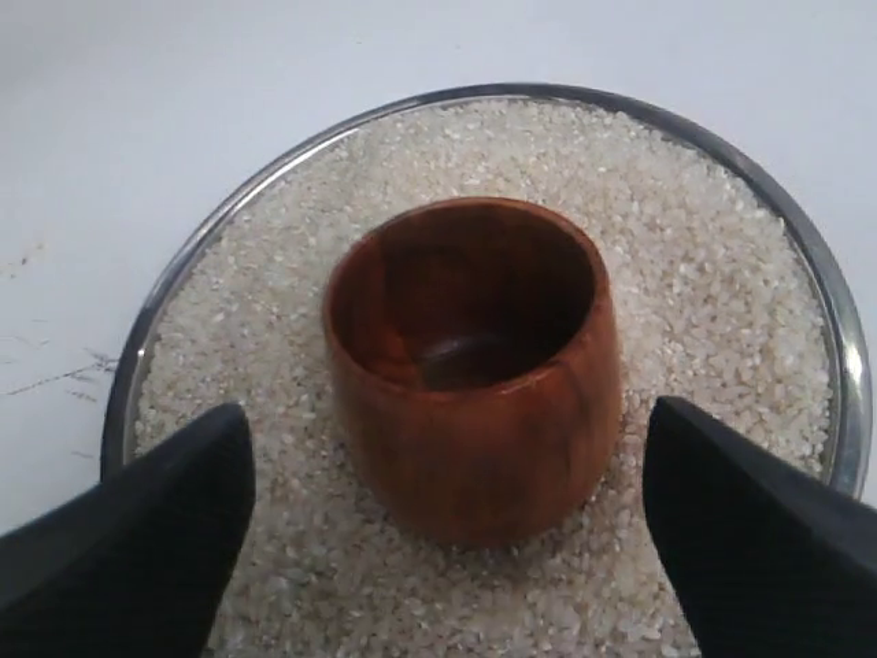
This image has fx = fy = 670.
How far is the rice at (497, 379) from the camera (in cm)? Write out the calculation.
True size ≈ 21.0 cm
Edges: (145, 379), (828, 379)
Apparent size = 828 - 145 = 683 px
Distance = focal length × true size / apparent size = 670 × 21.0 / 683 = 20.6 cm
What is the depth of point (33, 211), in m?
0.345
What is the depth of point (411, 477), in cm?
15.3
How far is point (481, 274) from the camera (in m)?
0.192
